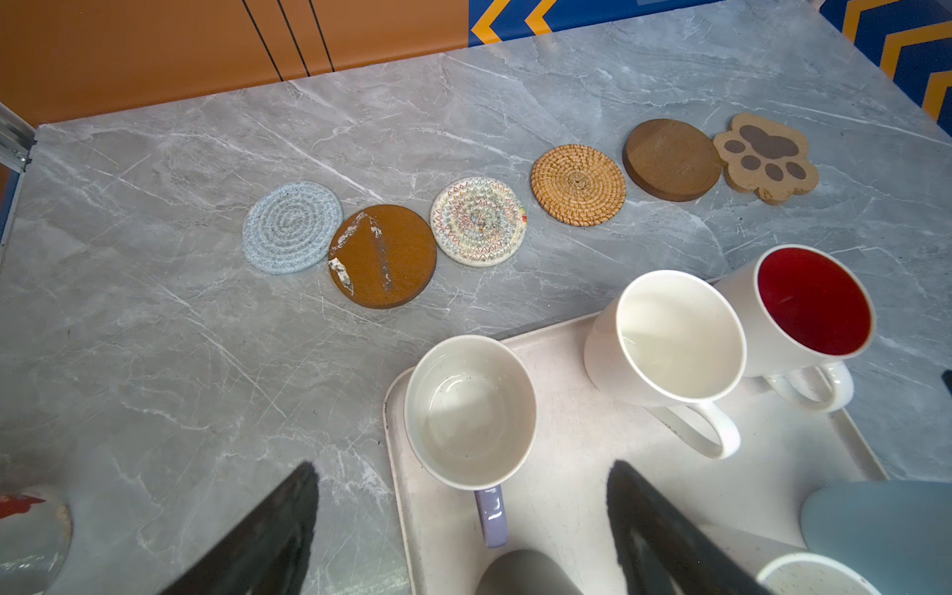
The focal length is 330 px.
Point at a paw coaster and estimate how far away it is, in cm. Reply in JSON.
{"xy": [761, 149], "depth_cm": 40.1}
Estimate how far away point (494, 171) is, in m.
0.396
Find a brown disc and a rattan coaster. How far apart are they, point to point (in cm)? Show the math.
Brown disc: pixel (382, 257), depth ≈ 33.9 cm
Rattan coaster: pixel (576, 178), depth ≈ 38.6 cm
Offset across the image ≈ 23.1 cm
Depth offset = 38.6 - 33.9 = 4.7 cm
Total distance = sqrt(offset across the image^2 + depth offset^2) = sqrt(23.1^2 + 4.7^2) = 23.6 cm
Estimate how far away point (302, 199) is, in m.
0.371
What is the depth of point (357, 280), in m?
0.329
